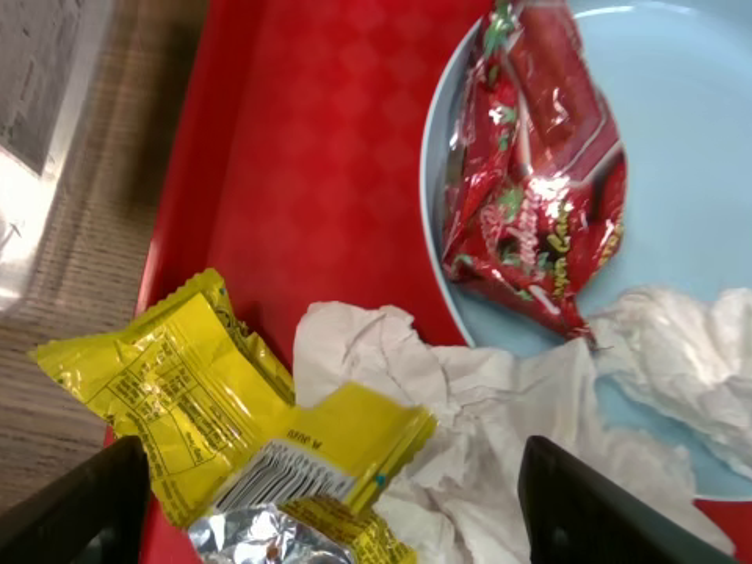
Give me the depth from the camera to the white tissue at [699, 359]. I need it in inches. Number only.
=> 5.5
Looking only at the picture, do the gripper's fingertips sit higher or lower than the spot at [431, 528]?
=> higher
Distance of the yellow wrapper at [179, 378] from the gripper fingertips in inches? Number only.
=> 2.4
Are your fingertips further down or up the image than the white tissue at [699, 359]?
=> down
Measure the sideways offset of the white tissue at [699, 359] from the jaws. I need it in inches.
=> 4.0 to the right
